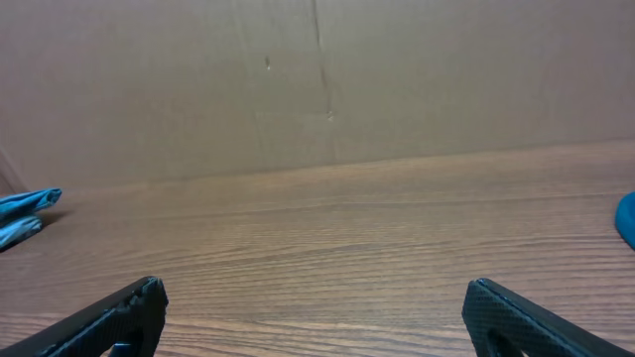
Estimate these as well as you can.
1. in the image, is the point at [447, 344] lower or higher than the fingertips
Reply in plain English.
The point at [447, 344] is lower in the image.
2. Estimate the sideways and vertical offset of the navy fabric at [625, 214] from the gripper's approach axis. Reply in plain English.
To line the gripper up with the navy fabric at [625, 214] in its own frame, it should move 338 millimeters right and 111 millimeters down.
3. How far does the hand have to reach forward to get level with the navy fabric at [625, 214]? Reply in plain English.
Counting only the direction the gripper points, the navy fabric at [625, 214] is ahead of the jaw tips by 231 millimeters.
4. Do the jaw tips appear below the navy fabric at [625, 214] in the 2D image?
Yes.
